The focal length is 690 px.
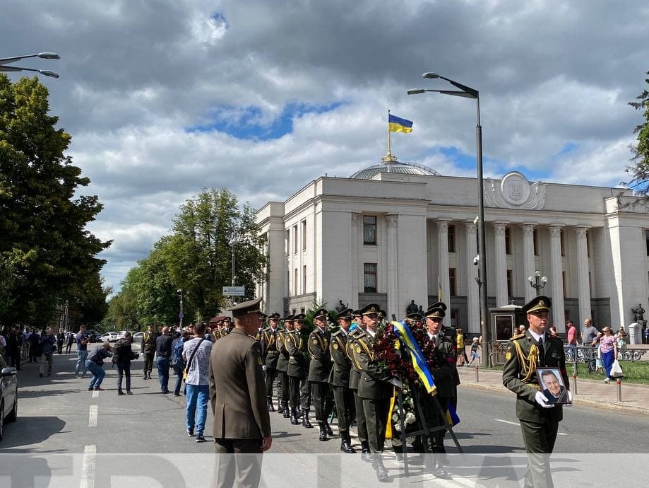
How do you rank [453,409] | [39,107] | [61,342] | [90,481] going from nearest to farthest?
[90,481], [453,409], [39,107], [61,342]

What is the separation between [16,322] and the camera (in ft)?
104

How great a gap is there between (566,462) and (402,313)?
4973 cm

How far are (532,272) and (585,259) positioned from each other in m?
6.20

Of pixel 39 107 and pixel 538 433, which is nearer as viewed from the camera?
pixel 538 433

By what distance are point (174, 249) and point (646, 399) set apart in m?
48.6

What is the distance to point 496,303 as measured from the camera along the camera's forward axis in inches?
2364

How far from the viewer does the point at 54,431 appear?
1137 cm

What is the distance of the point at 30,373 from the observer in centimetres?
2944

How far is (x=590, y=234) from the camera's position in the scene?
66049 millimetres

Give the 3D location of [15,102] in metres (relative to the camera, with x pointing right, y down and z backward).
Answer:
(-14.05, -6.43, -31.36)

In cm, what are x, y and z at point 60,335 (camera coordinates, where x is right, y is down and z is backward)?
(-2224, 771, -5785)

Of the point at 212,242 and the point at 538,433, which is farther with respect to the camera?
the point at 212,242

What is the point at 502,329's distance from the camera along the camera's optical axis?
104 ft

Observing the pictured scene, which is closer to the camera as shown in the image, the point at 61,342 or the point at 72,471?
the point at 72,471

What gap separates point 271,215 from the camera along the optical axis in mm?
67342

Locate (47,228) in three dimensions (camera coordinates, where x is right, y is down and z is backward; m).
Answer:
(-12.60, -0.72, -31.33)

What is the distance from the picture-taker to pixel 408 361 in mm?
7879

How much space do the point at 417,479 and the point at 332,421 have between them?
509 centimetres

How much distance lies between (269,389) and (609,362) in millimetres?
11965

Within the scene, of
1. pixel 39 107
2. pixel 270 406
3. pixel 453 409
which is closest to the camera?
pixel 453 409

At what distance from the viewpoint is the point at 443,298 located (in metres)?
58.3

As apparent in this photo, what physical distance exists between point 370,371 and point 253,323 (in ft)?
9.47
